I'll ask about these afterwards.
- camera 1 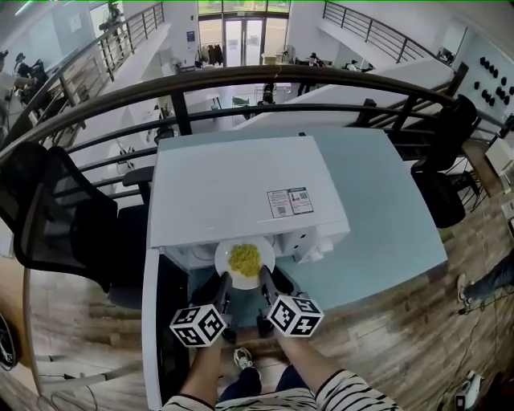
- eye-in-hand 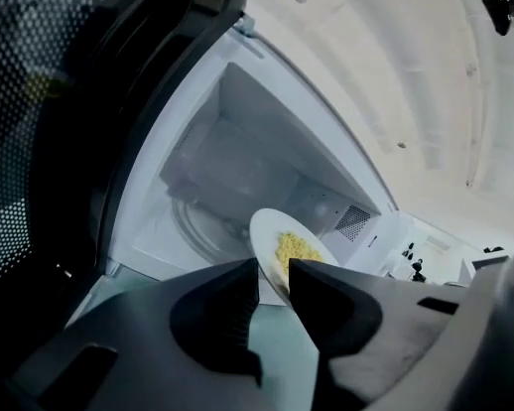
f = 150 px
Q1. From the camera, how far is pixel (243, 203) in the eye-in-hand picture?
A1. 42.3 centimetres

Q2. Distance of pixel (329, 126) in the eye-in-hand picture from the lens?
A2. 11.4 centimetres

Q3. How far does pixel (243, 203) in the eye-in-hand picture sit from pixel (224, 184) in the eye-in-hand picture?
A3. 7.3 centimetres

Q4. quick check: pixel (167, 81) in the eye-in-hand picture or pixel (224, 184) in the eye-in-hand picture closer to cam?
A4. Pixel (167, 81) in the eye-in-hand picture

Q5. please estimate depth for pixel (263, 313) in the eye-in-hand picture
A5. 20.5 centimetres

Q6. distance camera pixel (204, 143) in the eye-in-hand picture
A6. 32.7 centimetres

